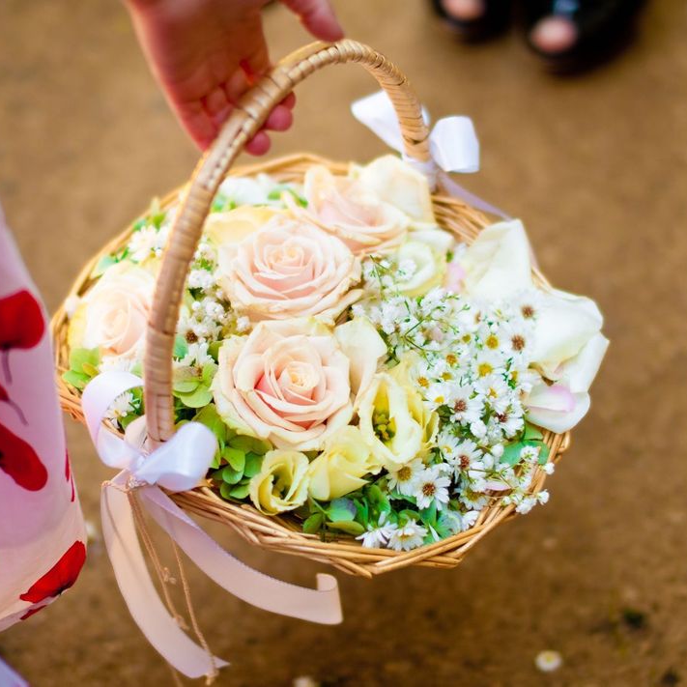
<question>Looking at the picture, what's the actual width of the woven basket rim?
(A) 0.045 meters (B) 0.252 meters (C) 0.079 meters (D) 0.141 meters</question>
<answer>(B) 0.252 meters</answer>
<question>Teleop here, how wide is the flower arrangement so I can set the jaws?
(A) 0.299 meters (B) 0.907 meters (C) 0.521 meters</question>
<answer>(A) 0.299 meters</answer>
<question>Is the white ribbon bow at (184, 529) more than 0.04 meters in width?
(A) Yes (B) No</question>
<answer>(A) Yes</answer>
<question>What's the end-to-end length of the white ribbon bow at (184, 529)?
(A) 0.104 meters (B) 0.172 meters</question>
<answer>(B) 0.172 meters</answer>
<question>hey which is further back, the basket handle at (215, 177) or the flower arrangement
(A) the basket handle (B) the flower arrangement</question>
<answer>(B) the flower arrangement</answer>
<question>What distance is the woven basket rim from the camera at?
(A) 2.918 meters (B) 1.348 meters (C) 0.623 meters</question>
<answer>(C) 0.623 meters</answer>
